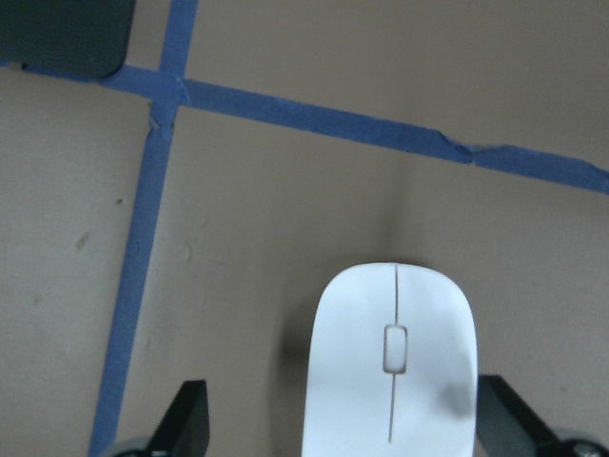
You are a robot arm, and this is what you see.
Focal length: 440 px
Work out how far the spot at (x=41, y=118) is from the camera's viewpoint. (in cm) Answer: Estimated at 17.3 cm.
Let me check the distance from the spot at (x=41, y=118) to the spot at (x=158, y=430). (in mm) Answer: The distance is about 130 mm.
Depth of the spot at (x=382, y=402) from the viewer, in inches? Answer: Roughly 6.1 in.
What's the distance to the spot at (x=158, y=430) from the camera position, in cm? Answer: The camera is 11.4 cm from the spot at (x=158, y=430).
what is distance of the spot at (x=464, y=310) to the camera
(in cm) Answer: It's 15.7 cm away.
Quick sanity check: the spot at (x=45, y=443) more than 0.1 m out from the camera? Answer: Yes.
